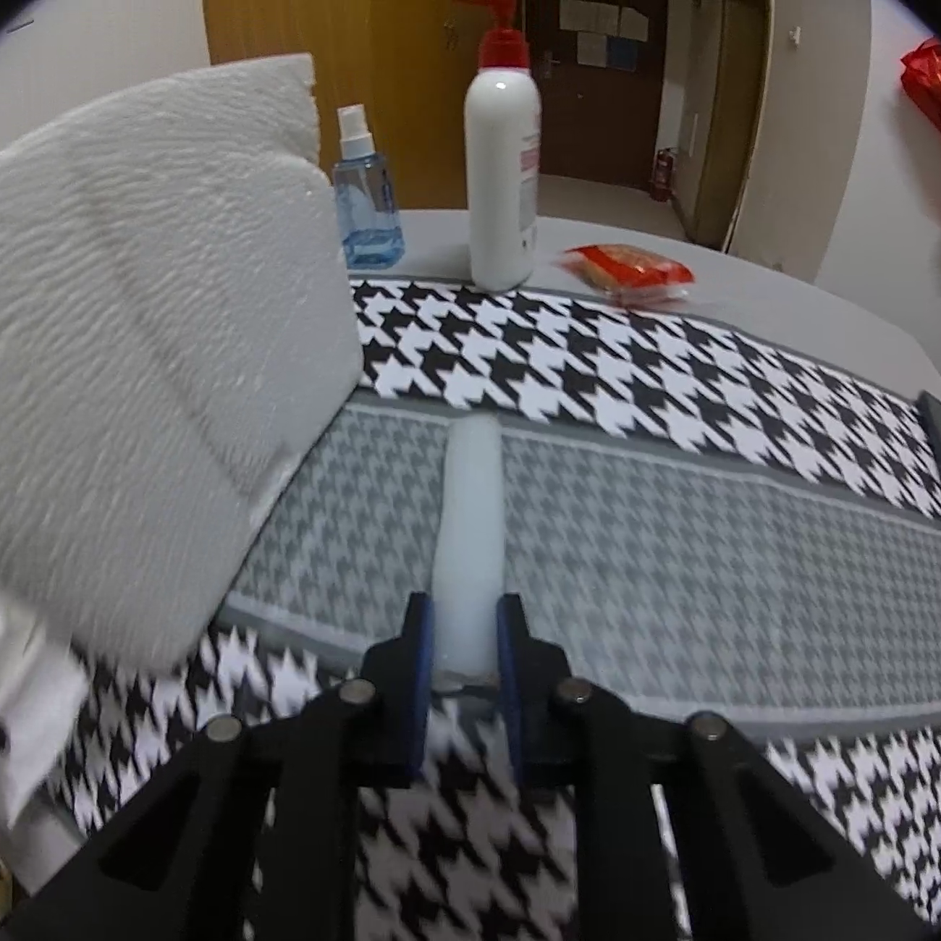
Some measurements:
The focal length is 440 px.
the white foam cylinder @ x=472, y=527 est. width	22 mm
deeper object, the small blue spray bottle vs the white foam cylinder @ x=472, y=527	the small blue spray bottle
